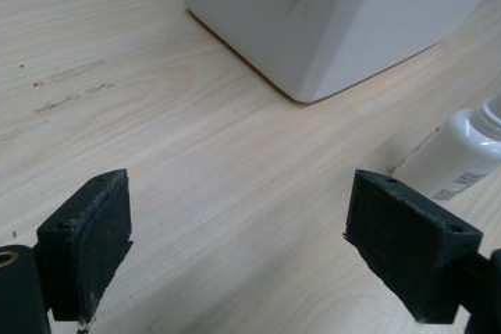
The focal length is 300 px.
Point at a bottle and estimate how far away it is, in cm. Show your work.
Position in the image: (458, 157)
Edge pixels: (444, 123), (482, 178)
Size in the image = √((482 - 444)² + (178 - 123)²) = 67 px
Actual size ≈ 3.1 cm
Distance from the camera = focal length × actual size / size in the image = 300 × 3.1 / 67 = 13.9 cm
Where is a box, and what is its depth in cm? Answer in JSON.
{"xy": [327, 42], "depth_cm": 16.4}
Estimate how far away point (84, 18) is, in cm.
24.8
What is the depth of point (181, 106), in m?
0.20
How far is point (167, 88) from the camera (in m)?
0.21
